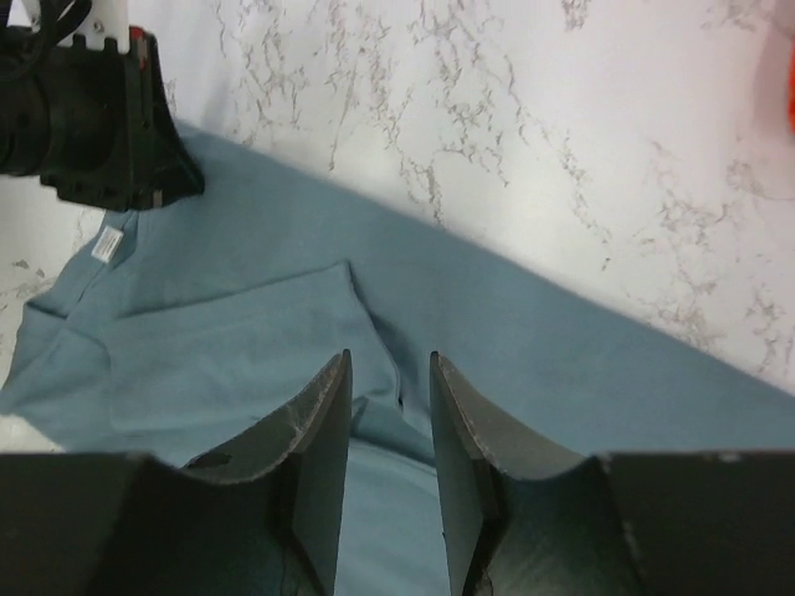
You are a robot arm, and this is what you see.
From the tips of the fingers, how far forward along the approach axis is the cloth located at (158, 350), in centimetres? 12.7 cm
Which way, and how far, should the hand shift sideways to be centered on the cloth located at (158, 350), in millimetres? left: 176 mm
